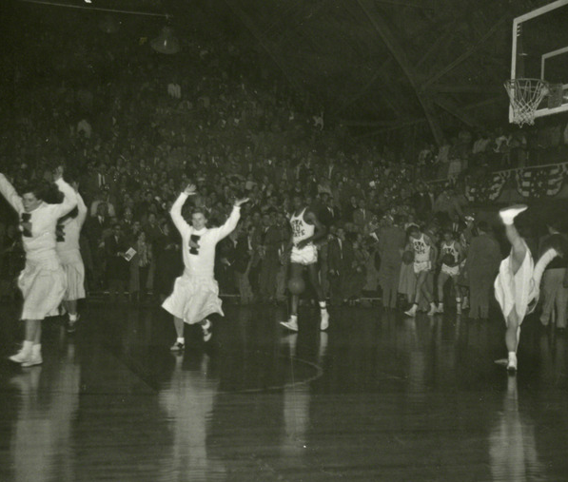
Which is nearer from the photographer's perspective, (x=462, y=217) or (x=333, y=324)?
(x=333, y=324)

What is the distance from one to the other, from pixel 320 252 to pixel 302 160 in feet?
19.4

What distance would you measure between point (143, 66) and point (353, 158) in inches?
290

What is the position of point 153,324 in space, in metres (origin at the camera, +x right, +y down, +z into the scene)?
(-1.95, 1.25, 11.30)

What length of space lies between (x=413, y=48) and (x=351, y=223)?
563cm

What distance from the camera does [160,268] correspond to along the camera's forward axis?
15553 millimetres

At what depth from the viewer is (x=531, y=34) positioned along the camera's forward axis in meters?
12.2

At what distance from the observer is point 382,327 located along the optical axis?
1216 centimetres

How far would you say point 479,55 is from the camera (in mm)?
18592

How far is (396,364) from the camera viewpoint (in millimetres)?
8154

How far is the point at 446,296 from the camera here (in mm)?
16308

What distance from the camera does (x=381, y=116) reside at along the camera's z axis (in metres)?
24.7

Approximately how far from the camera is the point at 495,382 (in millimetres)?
7251

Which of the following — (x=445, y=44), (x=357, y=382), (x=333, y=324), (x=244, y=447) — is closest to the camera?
(x=244, y=447)

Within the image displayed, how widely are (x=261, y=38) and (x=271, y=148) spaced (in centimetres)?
472

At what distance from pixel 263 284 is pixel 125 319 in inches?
194

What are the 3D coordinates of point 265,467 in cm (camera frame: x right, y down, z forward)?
(-10, 127, 423)

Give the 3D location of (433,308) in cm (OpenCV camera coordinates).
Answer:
(306, 138, 1528)

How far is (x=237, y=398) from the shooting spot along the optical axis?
611cm

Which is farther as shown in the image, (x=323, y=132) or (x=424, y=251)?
(x=323, y=132)

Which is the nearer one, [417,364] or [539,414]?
[539,414]

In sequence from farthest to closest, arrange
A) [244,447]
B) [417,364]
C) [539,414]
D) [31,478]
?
[417,364] → [539,414] → [244,447] → [31,478]

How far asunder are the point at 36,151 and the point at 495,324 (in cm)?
1194
